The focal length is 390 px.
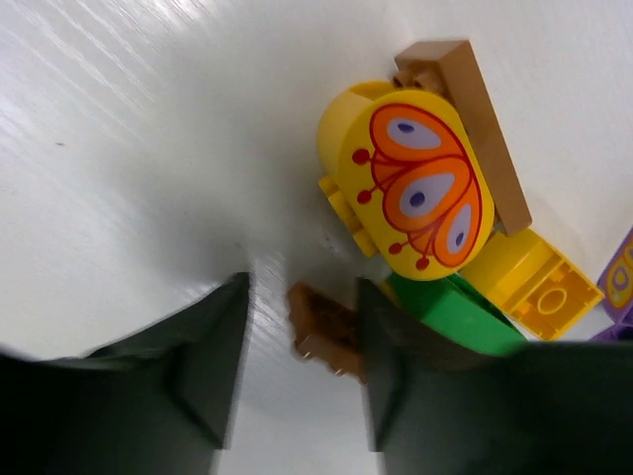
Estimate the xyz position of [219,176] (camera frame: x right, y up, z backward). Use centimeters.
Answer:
(-3.3, 2.2, -13.0)

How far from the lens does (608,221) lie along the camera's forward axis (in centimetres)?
17.1

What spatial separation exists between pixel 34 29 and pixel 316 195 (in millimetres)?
93

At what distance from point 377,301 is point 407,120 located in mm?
51

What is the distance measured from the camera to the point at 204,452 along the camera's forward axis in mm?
93

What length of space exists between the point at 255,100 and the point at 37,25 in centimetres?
6.1

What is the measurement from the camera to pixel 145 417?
0.203 feet

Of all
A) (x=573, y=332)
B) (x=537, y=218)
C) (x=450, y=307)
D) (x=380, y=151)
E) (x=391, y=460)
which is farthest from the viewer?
(x=573, y=332)

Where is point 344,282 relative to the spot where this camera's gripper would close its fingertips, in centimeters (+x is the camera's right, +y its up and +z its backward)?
(1.8, 0.0, -0.9)

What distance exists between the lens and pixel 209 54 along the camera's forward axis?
114mm

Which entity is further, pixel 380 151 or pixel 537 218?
pixel 537 218

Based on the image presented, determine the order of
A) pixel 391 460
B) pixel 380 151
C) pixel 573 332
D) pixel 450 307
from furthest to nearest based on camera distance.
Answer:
pixel 573 332
pixel 450 307
pixel 380 151
pixel 391 460

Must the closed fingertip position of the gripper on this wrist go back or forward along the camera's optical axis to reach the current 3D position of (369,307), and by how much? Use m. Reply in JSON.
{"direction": "back", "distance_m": 0.038}

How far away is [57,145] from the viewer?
0.384 ft

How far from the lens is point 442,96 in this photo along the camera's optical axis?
0.105 meters

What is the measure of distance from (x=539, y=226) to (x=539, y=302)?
3.3cm

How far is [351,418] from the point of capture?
196mm

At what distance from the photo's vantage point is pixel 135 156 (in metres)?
0.123

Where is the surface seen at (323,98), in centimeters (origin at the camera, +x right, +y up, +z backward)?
(0.2, 4.6, -12.5)

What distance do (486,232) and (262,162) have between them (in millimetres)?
76

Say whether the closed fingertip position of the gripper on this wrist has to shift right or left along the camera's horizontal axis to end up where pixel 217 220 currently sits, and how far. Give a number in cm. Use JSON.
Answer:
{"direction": "left", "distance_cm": 2.9}

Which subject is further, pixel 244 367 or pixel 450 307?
pixel 244 367

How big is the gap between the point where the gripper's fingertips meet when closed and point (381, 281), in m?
0.035

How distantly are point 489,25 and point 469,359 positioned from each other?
0.111 meters

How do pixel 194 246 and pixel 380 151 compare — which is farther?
pixel 194 246

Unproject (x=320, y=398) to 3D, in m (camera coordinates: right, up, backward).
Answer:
(0.002, -0.076, -0.186)

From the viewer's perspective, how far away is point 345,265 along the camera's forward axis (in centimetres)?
15.5
